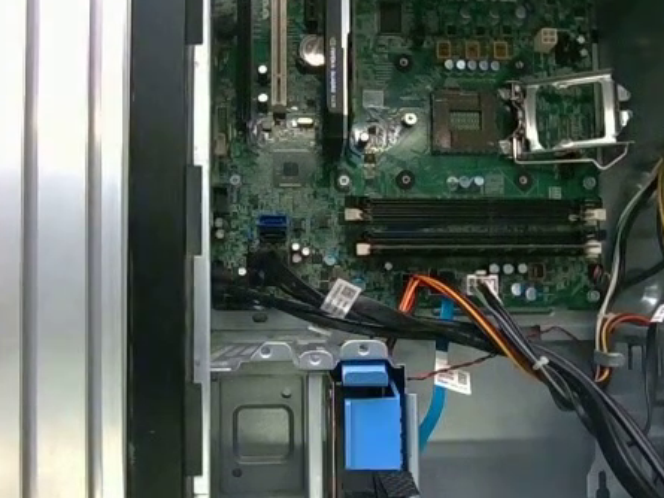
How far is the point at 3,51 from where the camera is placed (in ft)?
1.261

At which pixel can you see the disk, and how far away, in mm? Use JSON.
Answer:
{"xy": [366, 419], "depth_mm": 216}

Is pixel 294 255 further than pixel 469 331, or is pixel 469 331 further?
pixel 294 255

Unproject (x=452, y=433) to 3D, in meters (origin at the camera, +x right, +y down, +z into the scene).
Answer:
(0.078, 0.119, 0.376)

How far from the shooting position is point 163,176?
0.204m

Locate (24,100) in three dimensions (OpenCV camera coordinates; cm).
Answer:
(-19.7, -9.5, 38.2)

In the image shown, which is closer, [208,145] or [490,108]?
[208,145]

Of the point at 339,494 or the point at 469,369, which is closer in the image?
the point at 339,494

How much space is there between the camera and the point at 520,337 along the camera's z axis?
31.2 cm

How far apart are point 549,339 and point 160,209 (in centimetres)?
27.0

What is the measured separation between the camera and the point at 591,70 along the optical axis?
0.382 metres

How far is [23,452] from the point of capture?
359mm

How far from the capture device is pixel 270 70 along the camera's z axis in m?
0.366

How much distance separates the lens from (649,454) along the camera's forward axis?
273 mm

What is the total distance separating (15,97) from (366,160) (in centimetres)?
22.8

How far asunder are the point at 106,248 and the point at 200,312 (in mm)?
195

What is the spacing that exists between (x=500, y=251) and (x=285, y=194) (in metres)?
0.136

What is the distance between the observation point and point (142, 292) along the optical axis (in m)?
0.199
